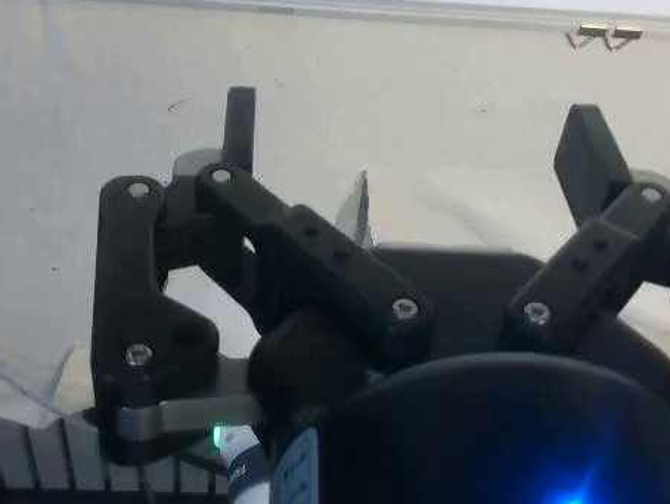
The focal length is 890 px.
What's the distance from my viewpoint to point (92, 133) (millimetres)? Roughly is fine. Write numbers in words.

Six hundred fifty-nine millimetres.

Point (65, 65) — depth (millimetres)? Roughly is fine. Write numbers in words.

Six hundred fifteen millimetres.

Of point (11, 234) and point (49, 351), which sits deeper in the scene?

Point (49, 351).

